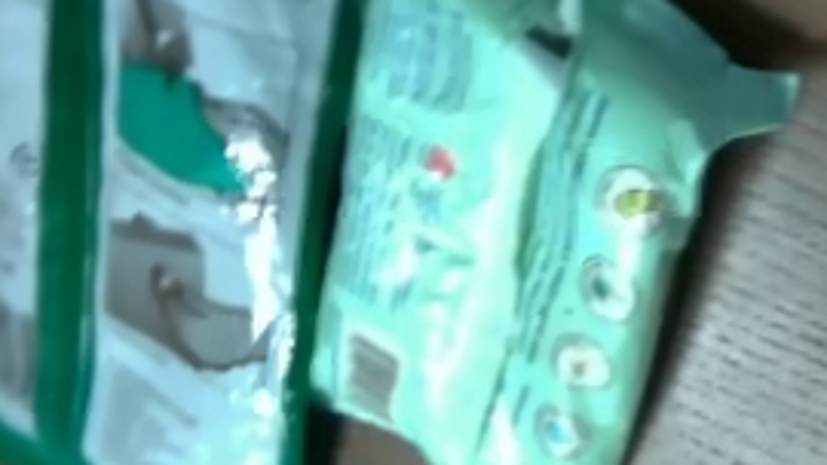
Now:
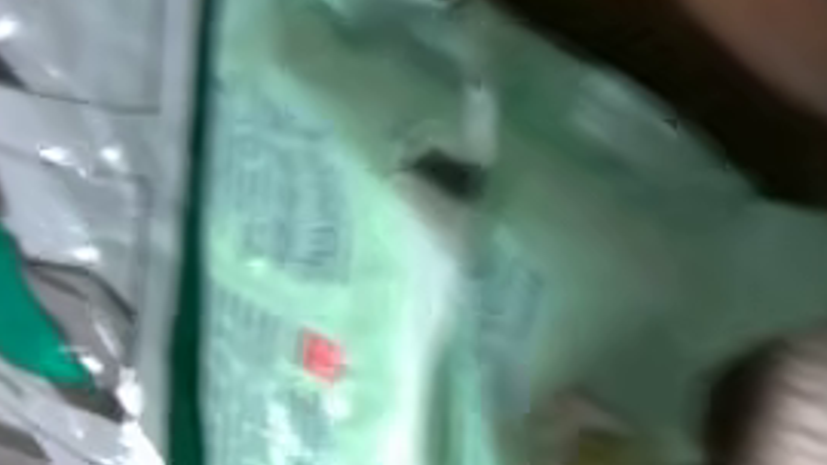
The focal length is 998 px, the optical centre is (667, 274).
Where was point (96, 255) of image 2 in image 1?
[262, 97]
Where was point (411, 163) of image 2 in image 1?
[525, 32]
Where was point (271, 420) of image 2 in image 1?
[398, 207]
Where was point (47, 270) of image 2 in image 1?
[224, 107]
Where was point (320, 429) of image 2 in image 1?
[435, 212]
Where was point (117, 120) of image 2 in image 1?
[284, 4]
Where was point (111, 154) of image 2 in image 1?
[278, 27]
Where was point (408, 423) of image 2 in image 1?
[505, 202]
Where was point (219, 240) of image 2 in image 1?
[369, 85]
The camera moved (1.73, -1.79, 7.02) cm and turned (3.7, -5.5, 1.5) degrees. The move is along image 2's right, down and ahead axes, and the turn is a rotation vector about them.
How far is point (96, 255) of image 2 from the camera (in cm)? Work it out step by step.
Match in image 1: (262, 97)
Lens distortion: small
Without the rotation = (262, 97) rotated by (-3.7, 5.5, -1.5) degrees = (369, 177)
Disparity in x = 369 - 96 = 273 px
Pixels from centre = 369 - 667 = -298 px
Depth = (focal length × move right - pixels from centre × move ahead) / disparity = (998 × 1.73 - (-298) × 7.02) / 273 = (1726.54 - (-2091.96)) / 273 = 3818.5 / 273 = 14.0 cm
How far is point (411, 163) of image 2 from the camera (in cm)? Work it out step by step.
Match in image 1: (525, 32)
Lens distortion: small
Without the rotation = (525, 32) rotated by (-3.7, 5.5, -1.5) degrees = (618, 104)
Disparity in x = 618 - 411 = 207 px
Pixels from centre = 618 - 667 = -49 px
Depth = (focal length × move right - pixels from centre × move ahead) / disparity = (998 × 1.73 - (-49) × 7.02) / 207 = (1726.54 - (-343.98)) / 207 = 2070.52 / 207 = 10.0 cm
